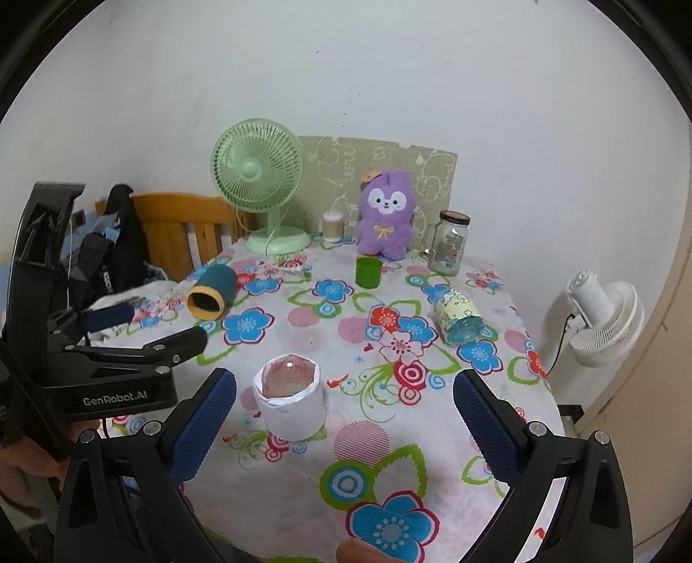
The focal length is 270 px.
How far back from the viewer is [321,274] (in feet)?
1.802

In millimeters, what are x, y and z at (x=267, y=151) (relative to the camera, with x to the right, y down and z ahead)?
(-154, -290, 463)

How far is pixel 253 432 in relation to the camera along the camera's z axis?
246 millimetres

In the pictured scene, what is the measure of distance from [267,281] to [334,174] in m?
0.355

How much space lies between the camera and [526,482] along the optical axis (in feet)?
0.139

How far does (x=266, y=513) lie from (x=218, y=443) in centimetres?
9.2

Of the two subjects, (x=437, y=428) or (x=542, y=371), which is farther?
(x=542, y=371)

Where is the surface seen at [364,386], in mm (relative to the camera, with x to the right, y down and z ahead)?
(25, 111, 315)

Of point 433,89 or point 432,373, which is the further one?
point 433,89

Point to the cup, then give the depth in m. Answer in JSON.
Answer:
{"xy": [292, 400], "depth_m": 0.207}

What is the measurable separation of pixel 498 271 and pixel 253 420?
28.91 inches

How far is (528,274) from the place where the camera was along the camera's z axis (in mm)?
670

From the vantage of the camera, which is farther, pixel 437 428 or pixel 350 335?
pixel 350 335

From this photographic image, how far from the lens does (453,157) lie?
57.3cm

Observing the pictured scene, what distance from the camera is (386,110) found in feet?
1.799

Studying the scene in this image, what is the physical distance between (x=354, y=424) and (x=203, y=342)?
0.190 meters

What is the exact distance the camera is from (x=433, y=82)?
0.480 m

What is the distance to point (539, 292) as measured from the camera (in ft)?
2.246
